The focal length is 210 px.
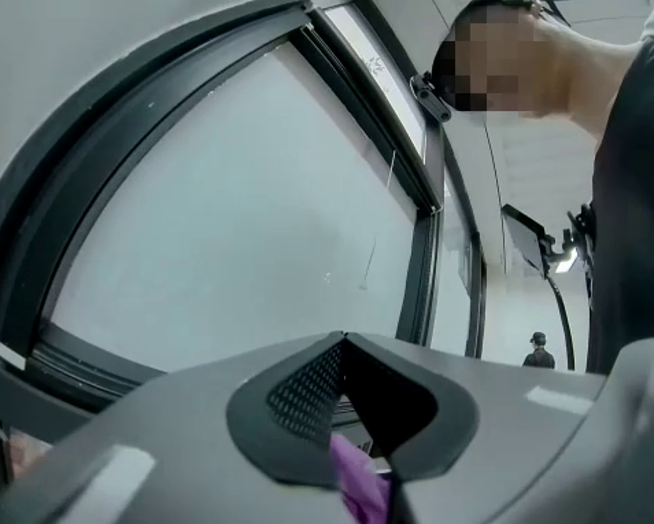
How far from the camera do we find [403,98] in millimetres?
1067

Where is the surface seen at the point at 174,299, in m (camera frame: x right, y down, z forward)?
(-0.217, 0.058, 0.264)

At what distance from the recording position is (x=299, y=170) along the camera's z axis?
433mm

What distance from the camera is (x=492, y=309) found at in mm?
2728

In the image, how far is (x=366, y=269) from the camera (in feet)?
1.957

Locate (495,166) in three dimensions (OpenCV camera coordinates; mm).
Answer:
(1648, -900, 1515)

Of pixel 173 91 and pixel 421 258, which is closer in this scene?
pixel 173 91

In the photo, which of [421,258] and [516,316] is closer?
[421,258]

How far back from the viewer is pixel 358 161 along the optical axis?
585 mm

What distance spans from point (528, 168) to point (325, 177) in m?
2.246

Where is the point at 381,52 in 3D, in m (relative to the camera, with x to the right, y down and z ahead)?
(0.339, -1.363, 0.925)

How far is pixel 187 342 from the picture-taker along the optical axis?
0.901 feet

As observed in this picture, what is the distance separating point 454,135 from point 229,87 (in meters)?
1.866

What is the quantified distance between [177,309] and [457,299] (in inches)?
74.88

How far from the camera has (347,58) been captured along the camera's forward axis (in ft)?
1.331

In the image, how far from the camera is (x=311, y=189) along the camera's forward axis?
45.8 cm

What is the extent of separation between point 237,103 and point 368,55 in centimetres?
110.0

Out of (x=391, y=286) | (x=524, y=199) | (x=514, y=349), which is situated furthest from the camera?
(x=514, y=349)

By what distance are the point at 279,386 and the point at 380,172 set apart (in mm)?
737

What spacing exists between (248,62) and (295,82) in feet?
0.479

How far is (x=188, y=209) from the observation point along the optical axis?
27.9 centimetres

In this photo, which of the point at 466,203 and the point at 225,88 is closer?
the point at 225,88

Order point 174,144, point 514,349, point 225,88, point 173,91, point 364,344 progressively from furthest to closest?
point 514,349, point 225,88, point 174,144, point 173,91, point 364,344
